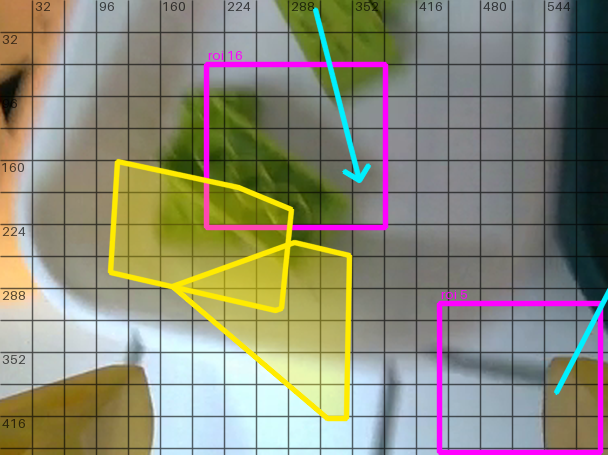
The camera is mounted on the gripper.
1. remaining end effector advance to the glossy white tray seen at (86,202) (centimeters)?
12.6 cm
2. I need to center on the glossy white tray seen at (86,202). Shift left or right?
Left
